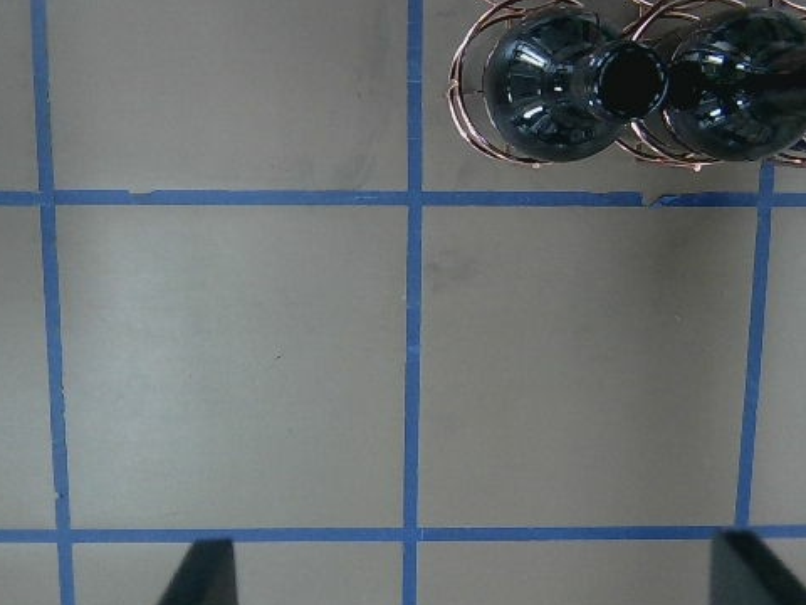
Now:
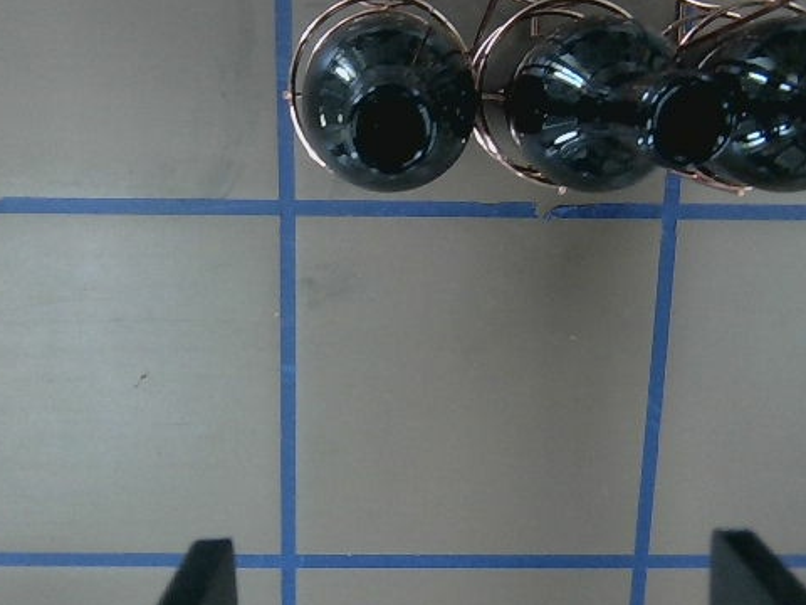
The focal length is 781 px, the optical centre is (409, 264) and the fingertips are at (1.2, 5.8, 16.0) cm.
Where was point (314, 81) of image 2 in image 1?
[501, 67]
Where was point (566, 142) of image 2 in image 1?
[723, 114]
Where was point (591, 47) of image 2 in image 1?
[740, 33]
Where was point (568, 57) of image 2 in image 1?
[720, 44]
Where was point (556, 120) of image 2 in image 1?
[712, 95]
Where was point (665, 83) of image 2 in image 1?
out of view
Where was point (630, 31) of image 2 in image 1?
[771, 16]
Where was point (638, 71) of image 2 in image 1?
[788, 48]
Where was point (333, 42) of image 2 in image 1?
[511, 35]
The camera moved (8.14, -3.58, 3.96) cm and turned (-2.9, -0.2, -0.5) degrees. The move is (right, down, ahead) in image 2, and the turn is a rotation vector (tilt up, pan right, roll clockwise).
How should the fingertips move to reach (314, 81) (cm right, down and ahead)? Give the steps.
Same point in image 1: (501, 67)
Lens distortion: small
Without the rotation = (501, 67) rotated by (2.9, 0.2, 0.5) degrees = (507, 25)
Disparity in x = 507 - 314 = 193 px
Pixels from centre = 507 - 409 = 98 px
Depth = (focal length × move right - pixels from centre × move ahead) / disparity = (781 × 8.14 - 98 × 3.96) / 193 = (6357.34 - 388.08) / 193 = 5969.26 / 193 = 30.9 cm
Right of the camera = (x - centre x) × depth / focal length = (314 - 409) × 30.9 / 781 = -3.8 cm
Down from the camera = (y - centre y) × depth / focal length = (81 - 264) × 30.9 / 781 = -7.2 cm
From the fingertips = (right, down, depth) - fingertips = (-3.8, -7.2, 30.9) - (1.2, 5.8, 16.0) = (-5.0, -13.0, 14.9) cm
Would closing now pinch that exact spot? no
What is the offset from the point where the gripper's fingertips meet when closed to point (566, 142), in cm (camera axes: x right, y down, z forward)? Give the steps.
Same point in image 1: (723, 114)
Lens distortion: small
Without the rotation = (723, 114) rotated by (2.9, 0.2, 0.5) degrees = (731, 75)
Disparity in x = 731 - 566 = 165 px
Pixels from centre = 731 - 409 = 322 px
Depth = (focal length × move right - pixels from centre × move ahead) / disparity = (781 × 8.14 - 322 × 3.96) / 165 = (6357.34 - 1275.12) / 165 = 5082.22 / 165 = 30.8 cm
Right of the camera = (x - centre x) × depth / focal length = (566 - 409) × 30.8 / 781 = 6.2 cm
Down from the camera = (y - centre y) × depth / focal length = (142 - 264) × 30.8 / 781 = -4.8 cm
From the fingertips = (right, down, depth) - fingertips = (6.2, -4.8, 30.8) - (1.2, 5.8, 16.0) = (5.0, -10.6, 14.8) cm
Would closing now pinch that exact spot? no
